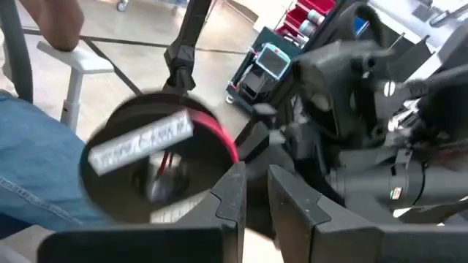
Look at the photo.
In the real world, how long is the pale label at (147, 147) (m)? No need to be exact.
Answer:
Around 0.04 m long.
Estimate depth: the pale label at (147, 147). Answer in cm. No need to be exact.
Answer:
The camera is 10 cm from the pale label at (147, 147).
